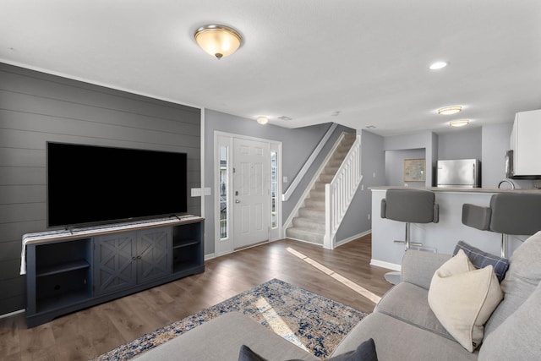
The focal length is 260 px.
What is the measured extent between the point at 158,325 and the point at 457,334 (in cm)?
224

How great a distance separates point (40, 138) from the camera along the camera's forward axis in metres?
2.70

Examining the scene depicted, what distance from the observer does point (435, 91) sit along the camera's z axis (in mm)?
3336

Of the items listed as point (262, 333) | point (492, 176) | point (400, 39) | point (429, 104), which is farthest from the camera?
point (492, 176)

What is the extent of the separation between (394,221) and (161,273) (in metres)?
3.24

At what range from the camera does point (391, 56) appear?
2.39m

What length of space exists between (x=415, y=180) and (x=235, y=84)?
622 cm

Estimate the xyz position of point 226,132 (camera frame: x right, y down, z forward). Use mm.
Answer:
(-752, -817, 4438)

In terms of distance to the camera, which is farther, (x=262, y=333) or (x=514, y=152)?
(x=514, y=152)

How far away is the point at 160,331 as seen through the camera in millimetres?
2229

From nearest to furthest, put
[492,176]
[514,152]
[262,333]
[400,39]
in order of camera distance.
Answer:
[262,333] → [400,39] → [514,152] → [492,176]

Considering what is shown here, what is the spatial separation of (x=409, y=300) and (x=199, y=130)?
11.4 feet

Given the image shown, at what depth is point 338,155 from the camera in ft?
23.5

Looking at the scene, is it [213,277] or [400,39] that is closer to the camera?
[400,39]

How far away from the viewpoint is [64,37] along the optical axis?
2094 mm

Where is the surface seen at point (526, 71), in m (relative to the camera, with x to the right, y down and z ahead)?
(2.62, -1.12, 2.69)

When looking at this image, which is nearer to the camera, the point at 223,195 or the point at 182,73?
the point at 182,73

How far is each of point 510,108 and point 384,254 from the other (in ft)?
9.85

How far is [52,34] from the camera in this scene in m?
2.04

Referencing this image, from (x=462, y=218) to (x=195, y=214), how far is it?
3.51 metres

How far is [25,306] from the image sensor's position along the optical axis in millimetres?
2465

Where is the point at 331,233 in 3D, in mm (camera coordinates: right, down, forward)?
(1134, 985, 4844)

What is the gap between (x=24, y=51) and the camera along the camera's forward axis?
2309 mm
